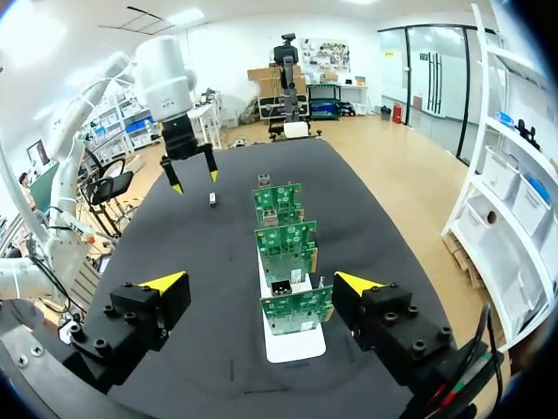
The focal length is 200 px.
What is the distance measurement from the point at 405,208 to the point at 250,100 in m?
3.351

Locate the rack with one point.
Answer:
(294,347)

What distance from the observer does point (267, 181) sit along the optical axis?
0.868 ft

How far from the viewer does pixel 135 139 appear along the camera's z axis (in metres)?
3.542

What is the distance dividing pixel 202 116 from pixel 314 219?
1.877m

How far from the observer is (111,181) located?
4.147 feet

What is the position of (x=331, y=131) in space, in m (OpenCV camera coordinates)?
(0.875, -1.296, 3.047)

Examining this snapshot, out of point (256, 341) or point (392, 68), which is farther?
point (392, 68)

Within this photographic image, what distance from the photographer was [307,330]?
0.697 ft

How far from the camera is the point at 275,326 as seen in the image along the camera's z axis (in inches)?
7.41

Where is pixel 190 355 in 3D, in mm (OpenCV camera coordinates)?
(-127, 217, 212)

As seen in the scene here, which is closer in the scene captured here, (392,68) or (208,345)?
(208,345)

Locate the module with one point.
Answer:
[212, 201]

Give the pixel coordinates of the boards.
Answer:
(283, 251)

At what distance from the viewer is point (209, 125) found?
230.8cm

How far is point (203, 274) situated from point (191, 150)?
0.260 metres

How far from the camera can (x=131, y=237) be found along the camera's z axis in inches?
16.74

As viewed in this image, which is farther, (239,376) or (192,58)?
(192,58)

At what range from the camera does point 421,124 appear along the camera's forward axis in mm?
3074

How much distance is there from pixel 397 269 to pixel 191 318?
358mm
